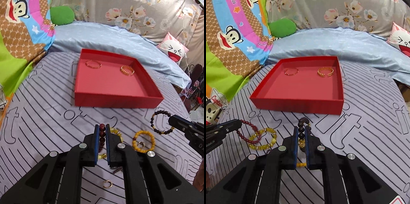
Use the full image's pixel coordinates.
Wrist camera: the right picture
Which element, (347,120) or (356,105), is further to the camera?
(356,105)

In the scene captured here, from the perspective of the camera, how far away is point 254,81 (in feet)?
1.28

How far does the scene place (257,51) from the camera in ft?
1.73

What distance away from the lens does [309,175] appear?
0.467ft

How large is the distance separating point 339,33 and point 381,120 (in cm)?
93.7

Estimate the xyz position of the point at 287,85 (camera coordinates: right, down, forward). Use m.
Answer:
(-0.068, -0.057, 0.326)

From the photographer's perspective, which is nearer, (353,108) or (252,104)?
(353,108)

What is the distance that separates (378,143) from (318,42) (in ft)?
2.01

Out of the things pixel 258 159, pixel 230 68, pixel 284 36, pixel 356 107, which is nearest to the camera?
pixel 258 159

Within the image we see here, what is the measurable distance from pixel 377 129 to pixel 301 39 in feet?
2.46

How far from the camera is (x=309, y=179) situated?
13.6 centimetres

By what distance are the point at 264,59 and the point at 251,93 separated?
0.30m

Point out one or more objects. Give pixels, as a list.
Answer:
- dark bead bracelet (301, 133)

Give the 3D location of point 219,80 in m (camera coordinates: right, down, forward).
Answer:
(-0.433, -0.115, 0.322)

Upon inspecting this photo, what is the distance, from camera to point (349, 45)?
47.8cm

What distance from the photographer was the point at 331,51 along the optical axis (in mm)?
444

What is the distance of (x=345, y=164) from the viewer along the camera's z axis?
0.204 ft

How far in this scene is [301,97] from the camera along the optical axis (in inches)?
10.85
